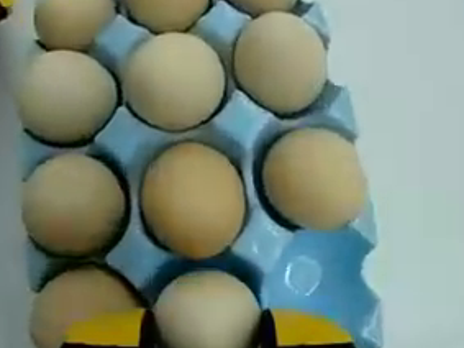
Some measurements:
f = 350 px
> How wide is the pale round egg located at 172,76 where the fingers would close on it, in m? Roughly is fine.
0.04 m
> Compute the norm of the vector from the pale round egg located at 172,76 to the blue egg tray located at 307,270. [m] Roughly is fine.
0.10 m
